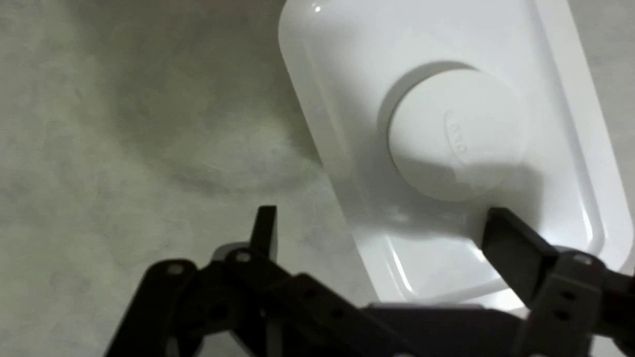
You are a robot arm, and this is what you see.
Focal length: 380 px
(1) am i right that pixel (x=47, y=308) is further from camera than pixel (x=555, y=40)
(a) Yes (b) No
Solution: a
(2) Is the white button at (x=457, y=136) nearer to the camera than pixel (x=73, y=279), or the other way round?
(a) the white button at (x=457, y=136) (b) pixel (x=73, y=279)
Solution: a
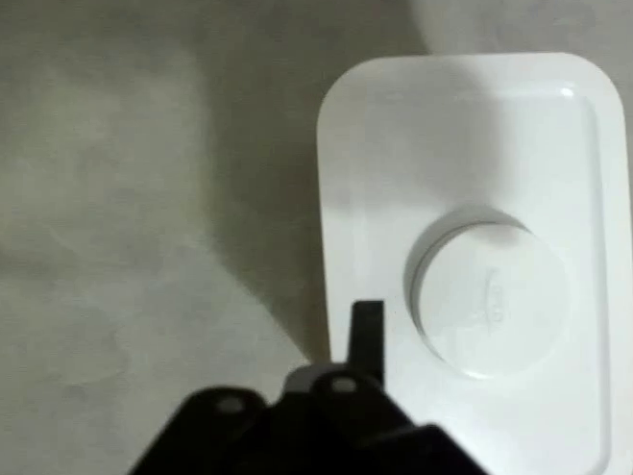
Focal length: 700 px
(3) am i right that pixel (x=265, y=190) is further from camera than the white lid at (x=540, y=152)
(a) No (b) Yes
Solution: b
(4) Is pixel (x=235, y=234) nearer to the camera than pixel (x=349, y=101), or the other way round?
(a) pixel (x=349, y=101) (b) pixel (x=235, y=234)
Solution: a
